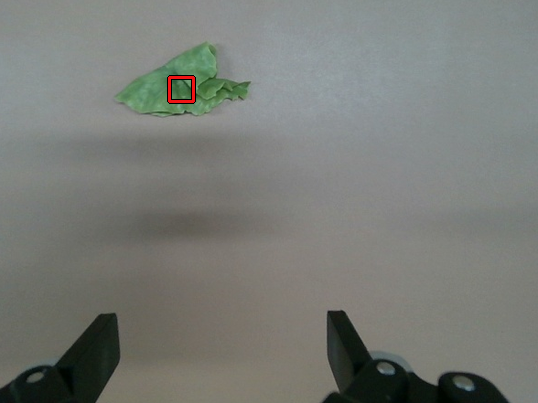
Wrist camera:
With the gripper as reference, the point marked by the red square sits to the left.
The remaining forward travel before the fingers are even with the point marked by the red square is 23.9 cm.
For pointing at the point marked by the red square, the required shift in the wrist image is up.
